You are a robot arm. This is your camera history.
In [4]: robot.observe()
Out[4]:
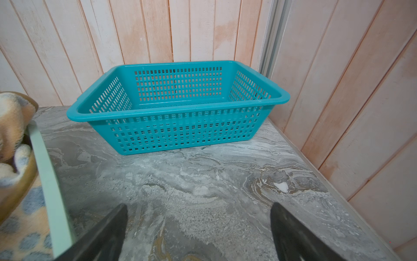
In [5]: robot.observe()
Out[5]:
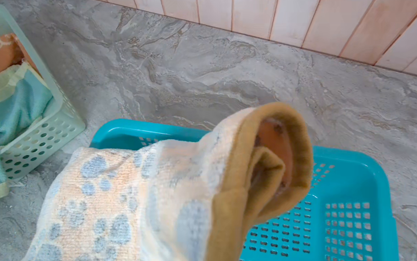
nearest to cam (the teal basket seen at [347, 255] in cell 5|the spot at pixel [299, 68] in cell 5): the teal basket seen at [347, 255] in cell 5
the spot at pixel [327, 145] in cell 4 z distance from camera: 29 centimetres
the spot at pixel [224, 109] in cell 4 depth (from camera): 22 centimetres
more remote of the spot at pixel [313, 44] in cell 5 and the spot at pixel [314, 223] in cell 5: the spot at pixel [313, 44] in cell 5
